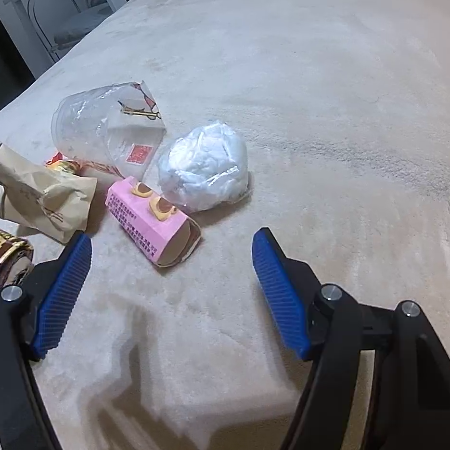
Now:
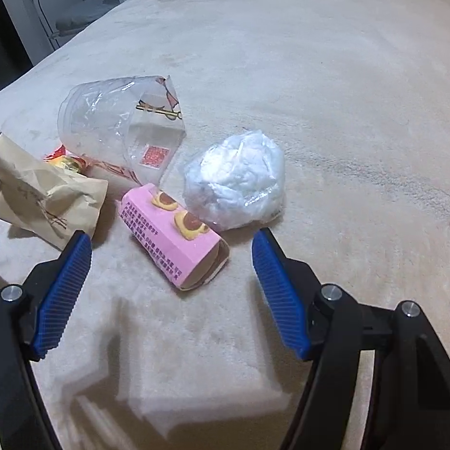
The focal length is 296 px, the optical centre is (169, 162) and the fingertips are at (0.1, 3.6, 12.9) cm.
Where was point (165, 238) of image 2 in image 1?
[143, 221]
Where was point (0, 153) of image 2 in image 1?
[2, 160]
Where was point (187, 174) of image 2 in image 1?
[160, 166]
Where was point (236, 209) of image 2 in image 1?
[200, 191]
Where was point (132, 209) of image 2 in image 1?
[115, 199]
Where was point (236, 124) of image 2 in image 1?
[210, 118]
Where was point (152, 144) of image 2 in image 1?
[137, 143]
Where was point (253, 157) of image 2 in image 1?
[213, 144]
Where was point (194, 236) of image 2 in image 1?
[165, 217]
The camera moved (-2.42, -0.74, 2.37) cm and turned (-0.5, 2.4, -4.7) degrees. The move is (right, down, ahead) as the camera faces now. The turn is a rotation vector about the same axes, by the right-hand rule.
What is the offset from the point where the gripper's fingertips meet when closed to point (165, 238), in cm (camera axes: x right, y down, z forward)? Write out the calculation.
In image 1: (143, 221)
Lens distortion: small
With the camera's turn undone = (143, 221) rotated by (0.5, -2.4, 4.7) degrees = (126, 216)
Disparity in x = 126 - 165 = -39 px
Pixels from centre = 126 - 169 = -43 px
Depth = (focal length * move right - pixels from centre * move ahead) / disparity = (296 * (-2.42) - (-43) * 2.37) / (-39) = (-716.32 - (-101.91)) / (-39) = -614.41 / (-39) = 15.8 cm
Right of the camera = (x - centre x) * depth / focal length = (165 - 169) * 15.8 / 296 = -0.2 cm
Down from the camera = (y - centre y) * depth / focal length = (238 - 162) * 15.8 / 296 = 4.1 cm
From the fingertips = (right, down, depth) - fingertips = (-0.2, 4.1, 15.8) - (0.1, 3.6, 12.9) = (-0.3, 0.5, 2.9) cm
Would closing now pinch that exact spot? no
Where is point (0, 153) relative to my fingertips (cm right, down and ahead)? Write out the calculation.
In image 1: (2, 160)
Lens distortion: too large to triangulate
Estimated depth ~ 15.9 cm
Right of the camera ~ -10.3 cm
Down from the camera ~ -0.5 cm
From the fingertips = (right, down, depth) - fingertips = (-10.3, -0.5, 15.9) - (0.1, 3.6, 12.9) = (-10.4, -4.1, 3.0) cm
Would closing now pinch that exact spot? no
